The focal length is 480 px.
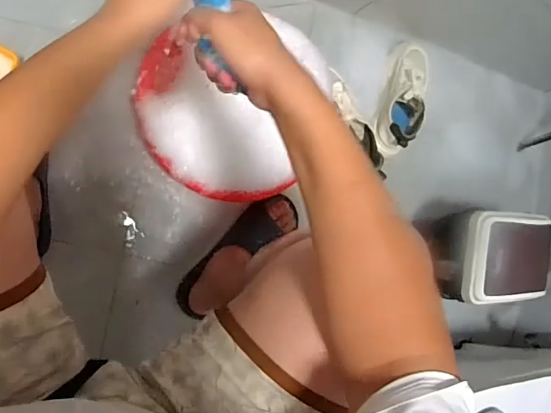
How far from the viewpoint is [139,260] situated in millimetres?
879

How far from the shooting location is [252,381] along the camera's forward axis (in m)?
0.471

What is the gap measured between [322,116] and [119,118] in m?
0.605

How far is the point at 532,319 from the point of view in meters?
1.169

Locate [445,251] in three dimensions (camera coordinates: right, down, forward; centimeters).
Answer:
(35.2, 10.2, 95.6)

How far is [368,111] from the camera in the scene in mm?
1057

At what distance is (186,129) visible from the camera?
0.787 meters

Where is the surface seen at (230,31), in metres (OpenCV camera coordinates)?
(-0.036, -0.150, 0.395)

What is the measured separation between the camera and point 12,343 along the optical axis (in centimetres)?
39.9

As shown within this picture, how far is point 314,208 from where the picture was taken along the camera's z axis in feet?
1.310

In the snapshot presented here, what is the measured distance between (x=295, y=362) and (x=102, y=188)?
565 millimetres

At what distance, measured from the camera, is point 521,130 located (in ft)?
3.938

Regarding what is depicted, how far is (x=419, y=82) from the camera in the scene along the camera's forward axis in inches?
38.74

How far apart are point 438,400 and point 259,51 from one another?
0.315 metres

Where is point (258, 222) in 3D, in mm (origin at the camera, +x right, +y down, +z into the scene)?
(-30, 29, 889)
